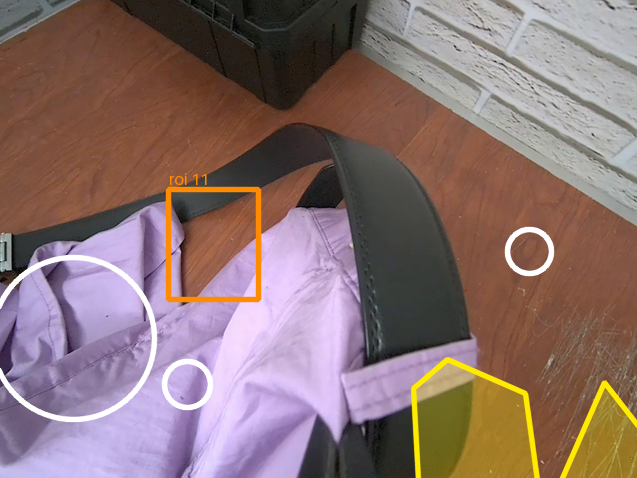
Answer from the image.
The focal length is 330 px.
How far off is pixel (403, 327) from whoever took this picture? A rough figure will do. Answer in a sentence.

I'd say 0.10 meters.

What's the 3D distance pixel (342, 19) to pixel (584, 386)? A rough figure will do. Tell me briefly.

Best guess: 0.46 meters.

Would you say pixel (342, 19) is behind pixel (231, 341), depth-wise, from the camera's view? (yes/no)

yes

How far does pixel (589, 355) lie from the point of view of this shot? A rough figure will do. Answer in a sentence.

It's 0.31 meters away.

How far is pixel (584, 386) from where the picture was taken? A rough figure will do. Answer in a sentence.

I'd estimate 0.30 meters.

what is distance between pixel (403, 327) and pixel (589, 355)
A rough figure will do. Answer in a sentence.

I'd say 0.34 meters.

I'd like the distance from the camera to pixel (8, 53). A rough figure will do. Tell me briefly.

Maybe 0.47 meters.

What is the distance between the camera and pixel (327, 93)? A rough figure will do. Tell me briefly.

Estimated at 0.44 meters.

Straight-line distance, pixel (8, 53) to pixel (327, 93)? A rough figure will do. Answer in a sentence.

I'd say 0.42 meters.

